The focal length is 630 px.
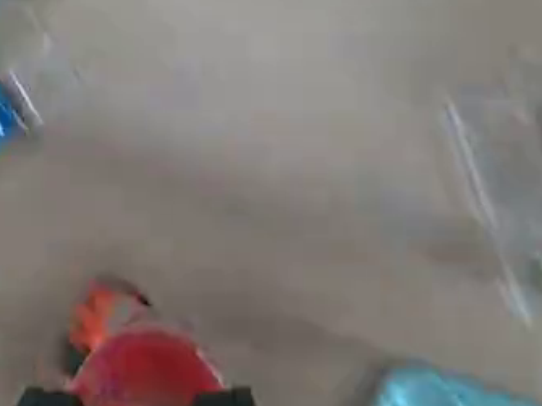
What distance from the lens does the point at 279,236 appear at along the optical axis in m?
0.603

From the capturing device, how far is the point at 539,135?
1.998 ft

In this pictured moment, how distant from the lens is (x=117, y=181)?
1.894 feet

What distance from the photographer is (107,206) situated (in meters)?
0.581

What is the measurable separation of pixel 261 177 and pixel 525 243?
257 millimetres

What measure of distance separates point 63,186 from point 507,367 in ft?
1.539

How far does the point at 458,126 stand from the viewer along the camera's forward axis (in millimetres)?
600

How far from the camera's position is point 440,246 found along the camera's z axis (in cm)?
62.1

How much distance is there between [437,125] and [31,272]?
0.407m

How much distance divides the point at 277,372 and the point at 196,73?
304mm

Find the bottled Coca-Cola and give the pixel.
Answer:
(136, 398)

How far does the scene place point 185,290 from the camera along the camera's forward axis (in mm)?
604

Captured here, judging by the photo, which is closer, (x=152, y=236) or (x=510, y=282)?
(x=152, y=236)

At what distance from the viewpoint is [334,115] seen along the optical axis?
23.09 inches

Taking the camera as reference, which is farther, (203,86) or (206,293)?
(206,293)

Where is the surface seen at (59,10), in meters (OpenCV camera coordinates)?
(-0.189, -0.173, 0.543)

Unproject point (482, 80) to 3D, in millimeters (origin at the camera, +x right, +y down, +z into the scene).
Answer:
(186, -109, 594)
